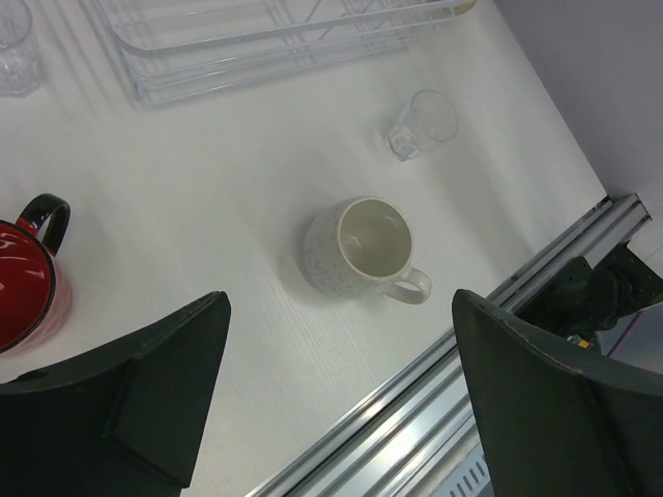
**If one sentence says the red mug at pixel (22, 285) is not left of centre and another says the red mug at pixel (22, 285) is not right of centre, which sentence is correct, the second or the first?
A. the second
B. the first**
A

**With zero at the image's left edge, would a horizontal ruler reading at the white mug at pixel (359, 250) exceed one at the red mug at pixel (22, 285)?
A. no
B. yes**
B

